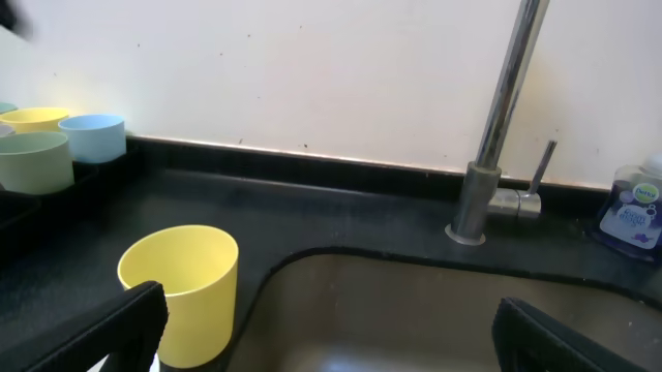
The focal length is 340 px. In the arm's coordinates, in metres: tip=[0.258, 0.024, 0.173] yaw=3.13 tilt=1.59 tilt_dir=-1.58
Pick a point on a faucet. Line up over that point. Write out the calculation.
Faucet: at (501, 134)
Going straight down, the gripper lands: below the image
Gap right in the image ≈ 0.177 m
Gap up in the image ≈ 0.275 m
Image right, in the arm's axes = (cos(yaw), sin(yaw)) = (cos(3.13), sin(3.13)) = (-1.000, 0.012)
Image up, in the arm's axes = (-sin(yaw), cos(yaw)) = (-0.012, -1.000)
Move = gap right × image right + gap up × image up = 0.177 × (-1.000, 0.012) + 0.275 × (-0.012, -1.000) = (-0.180, -0.273) m
New position = tip + move = (0.258, 0.024) + (-0.180, -0.273) = (0.078, -0.249) m
Distance to move = √((-0.180)² + (-0.273)²) = 0.327 m
Lined up to begin with (within 0.02 m)? 0.327 ≥ 0.02, so no
